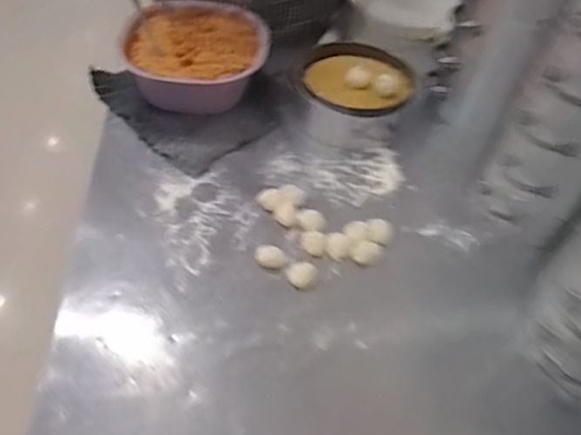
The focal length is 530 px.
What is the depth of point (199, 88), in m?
0.835
